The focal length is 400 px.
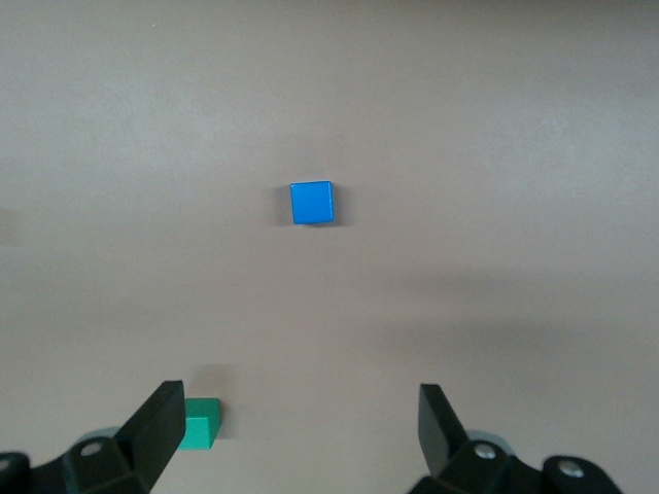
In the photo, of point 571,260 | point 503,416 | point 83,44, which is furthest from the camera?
point 503,416

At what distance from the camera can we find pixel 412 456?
600 millimetres

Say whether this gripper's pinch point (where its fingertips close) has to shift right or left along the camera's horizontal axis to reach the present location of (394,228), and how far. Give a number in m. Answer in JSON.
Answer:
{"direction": "right", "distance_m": 0.096}

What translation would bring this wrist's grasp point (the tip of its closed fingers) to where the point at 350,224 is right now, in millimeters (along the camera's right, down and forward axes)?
(36, -92, 378)

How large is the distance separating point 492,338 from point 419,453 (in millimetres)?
208

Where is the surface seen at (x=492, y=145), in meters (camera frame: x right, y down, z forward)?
(0.213, -0.137, 0.526)

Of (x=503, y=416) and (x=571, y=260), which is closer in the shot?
(x=571, y=260)

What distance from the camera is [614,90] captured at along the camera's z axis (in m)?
0.516

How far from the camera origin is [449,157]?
0.528 metres

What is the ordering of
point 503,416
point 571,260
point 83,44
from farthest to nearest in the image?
1. point 503,416
2. point 571,260
3. point 83,44

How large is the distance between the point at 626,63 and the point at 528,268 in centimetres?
29.1

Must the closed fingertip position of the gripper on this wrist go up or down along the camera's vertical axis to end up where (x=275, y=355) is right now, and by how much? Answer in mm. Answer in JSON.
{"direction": "down", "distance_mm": 94}

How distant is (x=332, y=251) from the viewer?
1.795ft

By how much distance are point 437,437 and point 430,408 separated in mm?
11

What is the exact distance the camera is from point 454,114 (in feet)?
1.704

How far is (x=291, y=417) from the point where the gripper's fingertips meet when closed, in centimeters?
46.6

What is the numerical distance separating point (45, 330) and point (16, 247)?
0.123m

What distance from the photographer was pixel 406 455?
59.9 centimetres

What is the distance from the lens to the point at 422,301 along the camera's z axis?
1.837 ft

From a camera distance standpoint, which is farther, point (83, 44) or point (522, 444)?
point (522, 444)

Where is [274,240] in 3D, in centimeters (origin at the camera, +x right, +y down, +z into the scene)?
(-7.9, -1.1, 54.4)

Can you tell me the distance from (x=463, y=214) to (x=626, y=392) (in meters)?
0.370

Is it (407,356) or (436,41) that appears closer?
(436,41)

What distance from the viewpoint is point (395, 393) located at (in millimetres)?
583

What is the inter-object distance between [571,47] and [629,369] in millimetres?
462

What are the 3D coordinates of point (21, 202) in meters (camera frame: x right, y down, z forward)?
(-0.419, -0.062, 0.531)

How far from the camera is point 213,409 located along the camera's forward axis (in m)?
0.557
